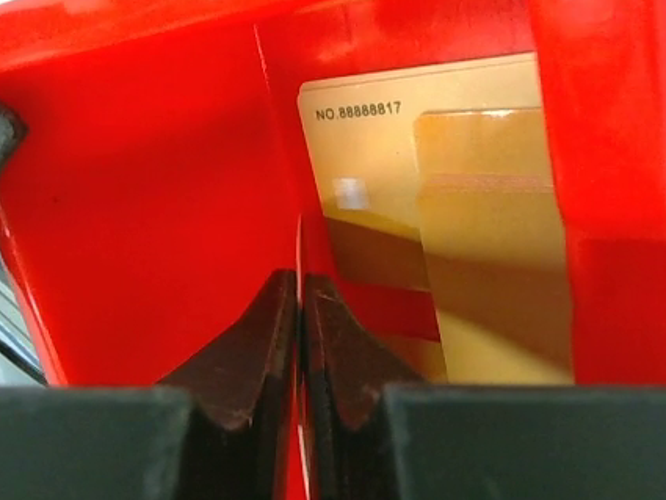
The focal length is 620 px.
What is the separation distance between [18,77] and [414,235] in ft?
0.292

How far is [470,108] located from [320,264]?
6.5 centimetres

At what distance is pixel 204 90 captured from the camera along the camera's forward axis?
0.462 feet

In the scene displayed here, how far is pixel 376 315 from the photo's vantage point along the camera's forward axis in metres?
0.167

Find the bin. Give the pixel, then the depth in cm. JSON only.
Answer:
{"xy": [127, 193], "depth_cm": 13.3}

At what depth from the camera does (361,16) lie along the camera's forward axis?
0.433ft

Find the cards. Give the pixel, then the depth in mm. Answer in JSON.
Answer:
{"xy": [441, 177], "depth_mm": 130}

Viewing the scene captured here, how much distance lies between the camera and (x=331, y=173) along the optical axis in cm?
15.4

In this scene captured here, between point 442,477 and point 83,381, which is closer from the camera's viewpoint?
point 442,477

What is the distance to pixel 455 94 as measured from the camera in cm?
12.3

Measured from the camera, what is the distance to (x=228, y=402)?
0.073 m

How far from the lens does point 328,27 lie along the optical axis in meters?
0.138

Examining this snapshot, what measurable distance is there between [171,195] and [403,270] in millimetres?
58

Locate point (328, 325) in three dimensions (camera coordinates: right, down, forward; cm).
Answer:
(-0.1, 1.3, 10.6)

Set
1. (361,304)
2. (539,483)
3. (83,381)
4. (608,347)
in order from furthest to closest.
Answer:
1. (361,304)
2. (83,381)
3. (608,347)
4. (539,483)

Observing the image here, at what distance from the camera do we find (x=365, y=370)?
8.6 centimetres

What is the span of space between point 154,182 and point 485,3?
7.9 centimetres

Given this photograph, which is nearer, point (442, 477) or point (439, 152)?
point (442, 477)

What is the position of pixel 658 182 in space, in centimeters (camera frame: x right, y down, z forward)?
(2.9, -0.6, 5.6)
